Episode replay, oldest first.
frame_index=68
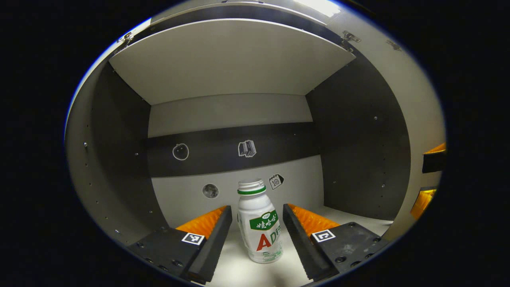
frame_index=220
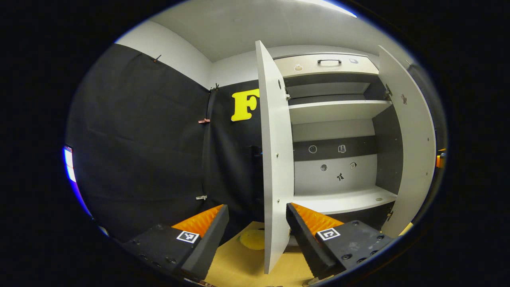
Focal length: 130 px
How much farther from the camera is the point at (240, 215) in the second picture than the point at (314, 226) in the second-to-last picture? 861 mm
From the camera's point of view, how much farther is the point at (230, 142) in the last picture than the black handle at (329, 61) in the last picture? 654 mm
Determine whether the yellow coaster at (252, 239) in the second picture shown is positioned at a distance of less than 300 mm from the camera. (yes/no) No
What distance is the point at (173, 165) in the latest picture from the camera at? 745 mm
